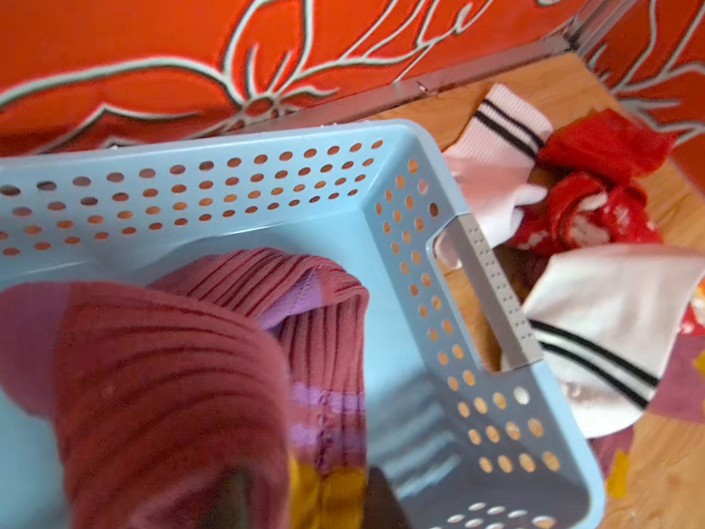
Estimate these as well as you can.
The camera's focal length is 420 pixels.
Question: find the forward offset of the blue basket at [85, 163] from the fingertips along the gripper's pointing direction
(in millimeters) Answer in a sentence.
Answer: Counting only the direction the gripper points, the blue basket at [85, 163] is ahead of the jaw tips by 125 mm.

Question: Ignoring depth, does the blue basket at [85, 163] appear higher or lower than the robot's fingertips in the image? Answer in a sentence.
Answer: The blue basket at [85, 163] is higher in the image.

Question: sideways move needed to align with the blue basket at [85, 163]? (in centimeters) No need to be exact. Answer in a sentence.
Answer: With respect to the gripper tips, the lateral displacement of the blue basket at [85, 163] is 10 cm left.

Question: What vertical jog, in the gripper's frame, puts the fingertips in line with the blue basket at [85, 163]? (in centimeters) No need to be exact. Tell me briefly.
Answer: Go 4 cm up.

